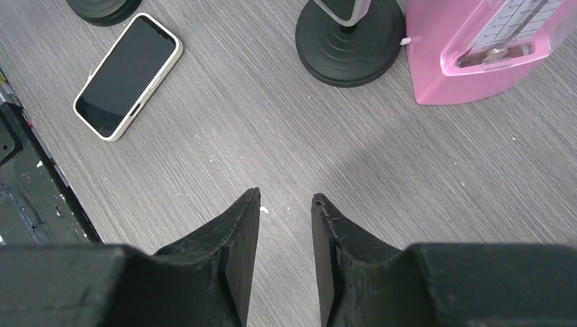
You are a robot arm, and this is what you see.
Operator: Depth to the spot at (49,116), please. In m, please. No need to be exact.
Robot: 0.38 m
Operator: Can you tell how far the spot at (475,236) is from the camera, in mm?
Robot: 286 mm
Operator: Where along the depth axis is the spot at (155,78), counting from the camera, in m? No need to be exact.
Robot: 0.34 m
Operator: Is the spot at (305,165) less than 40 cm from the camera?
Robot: yes
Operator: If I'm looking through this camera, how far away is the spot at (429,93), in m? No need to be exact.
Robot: 0.27 m
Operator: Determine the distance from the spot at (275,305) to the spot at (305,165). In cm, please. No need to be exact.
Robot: 15 cm
